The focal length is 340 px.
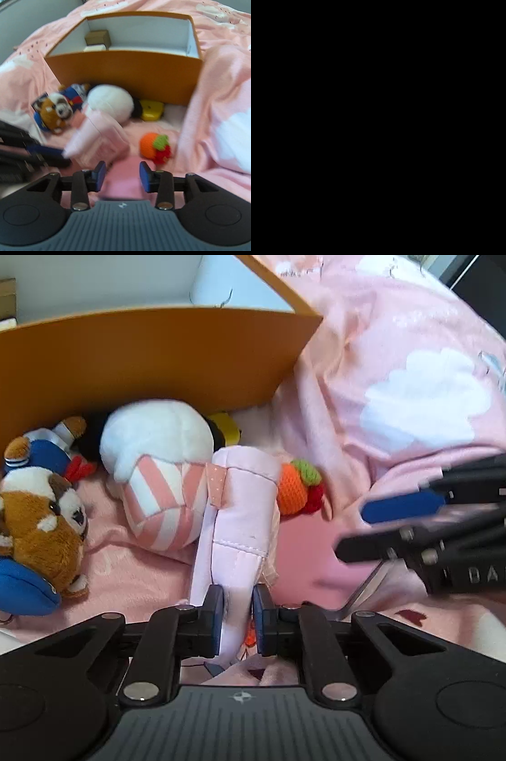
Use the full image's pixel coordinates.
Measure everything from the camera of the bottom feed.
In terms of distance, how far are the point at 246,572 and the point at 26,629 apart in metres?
0.122

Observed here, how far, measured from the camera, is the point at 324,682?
62 millimetres

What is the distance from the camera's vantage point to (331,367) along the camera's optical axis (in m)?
0.301

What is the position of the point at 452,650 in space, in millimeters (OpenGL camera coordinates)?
(49, -34, -66)

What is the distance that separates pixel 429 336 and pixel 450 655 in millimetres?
336

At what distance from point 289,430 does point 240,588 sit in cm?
19.9

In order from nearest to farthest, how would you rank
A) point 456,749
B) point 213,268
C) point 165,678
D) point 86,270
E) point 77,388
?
point 456,749
point 165,678
point 77,388
point 86,270
point 213,268

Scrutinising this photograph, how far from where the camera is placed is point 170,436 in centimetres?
19.1

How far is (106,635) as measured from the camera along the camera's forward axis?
0.261ft

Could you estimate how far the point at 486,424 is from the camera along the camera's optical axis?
0.256 metres

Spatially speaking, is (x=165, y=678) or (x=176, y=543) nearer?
(x=165, y=678)

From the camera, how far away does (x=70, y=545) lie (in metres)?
0.140

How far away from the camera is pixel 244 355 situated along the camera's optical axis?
0.236m

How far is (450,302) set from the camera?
0.325 metres

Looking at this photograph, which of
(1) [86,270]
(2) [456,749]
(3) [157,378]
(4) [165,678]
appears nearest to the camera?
(2) [456,749]

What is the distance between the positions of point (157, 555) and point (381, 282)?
44.0 cm

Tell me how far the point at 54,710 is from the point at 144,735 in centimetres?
1.9

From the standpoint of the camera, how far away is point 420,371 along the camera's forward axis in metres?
0.279

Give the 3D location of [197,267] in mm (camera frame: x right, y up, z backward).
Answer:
(-64, 291, -329)

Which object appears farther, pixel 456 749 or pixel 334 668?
pixel 334 668

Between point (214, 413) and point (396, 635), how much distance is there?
24.7cm

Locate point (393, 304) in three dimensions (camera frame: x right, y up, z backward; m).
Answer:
(0.161, 0.230, -0.307)

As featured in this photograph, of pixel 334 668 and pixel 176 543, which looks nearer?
pixel 334 668
